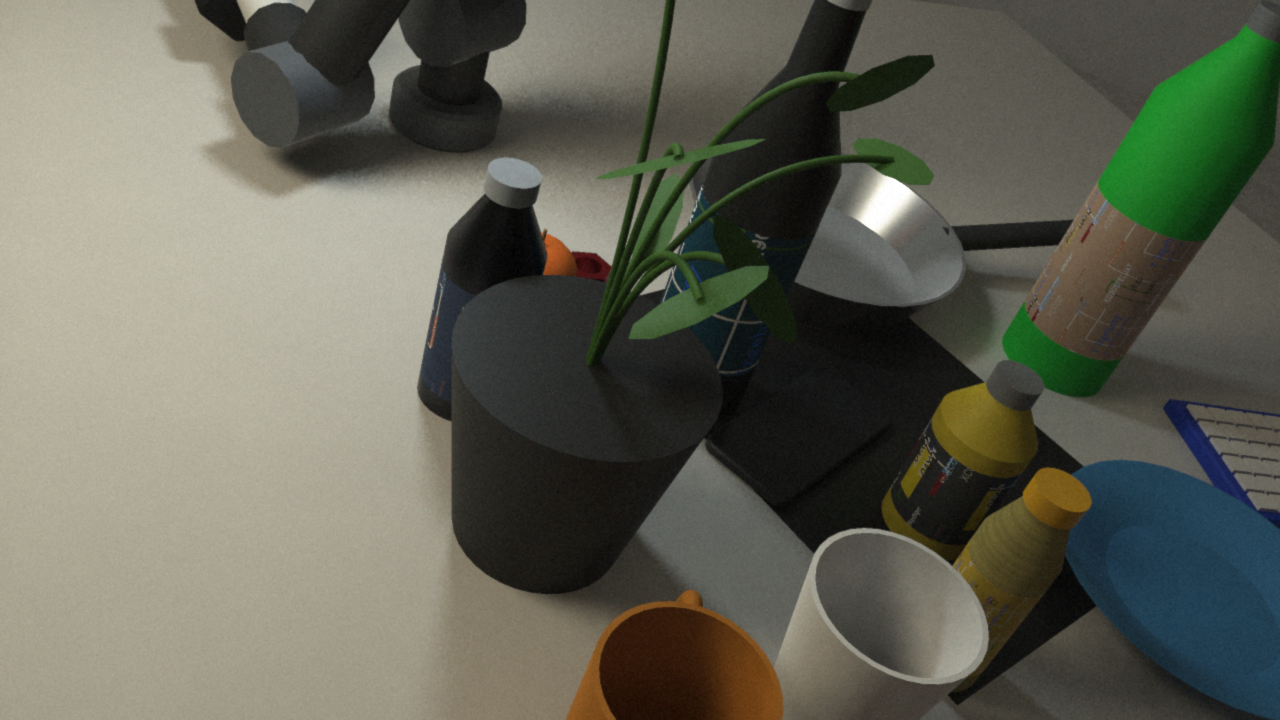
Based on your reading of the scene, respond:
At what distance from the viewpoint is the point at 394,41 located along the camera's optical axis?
1052mm

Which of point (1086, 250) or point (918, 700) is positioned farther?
point (1086, 250)

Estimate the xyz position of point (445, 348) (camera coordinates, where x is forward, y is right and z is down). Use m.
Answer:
(0.665, -0.114, -0.007)

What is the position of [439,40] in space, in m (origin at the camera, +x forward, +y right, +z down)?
(0.872, -0.154, -0.246)

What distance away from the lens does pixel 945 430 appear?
0.68 metres

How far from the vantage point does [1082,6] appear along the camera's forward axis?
386.1 centimetres

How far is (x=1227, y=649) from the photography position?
72.4cm

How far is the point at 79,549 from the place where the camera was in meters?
0.56

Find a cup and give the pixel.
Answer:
[885,623]

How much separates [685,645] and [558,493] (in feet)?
0.31

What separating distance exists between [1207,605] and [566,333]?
0.48m

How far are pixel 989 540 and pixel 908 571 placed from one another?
5.0 cm

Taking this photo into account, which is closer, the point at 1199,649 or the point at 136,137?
the point at 1199,649

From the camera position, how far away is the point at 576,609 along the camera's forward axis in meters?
0.61

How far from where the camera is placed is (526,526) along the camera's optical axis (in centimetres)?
56.8

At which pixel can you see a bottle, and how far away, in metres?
[966,461], 0.671 metres

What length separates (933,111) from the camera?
1276 millimetres

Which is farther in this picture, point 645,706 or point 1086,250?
point 1086,250

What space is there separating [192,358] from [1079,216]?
63.9 centimetres
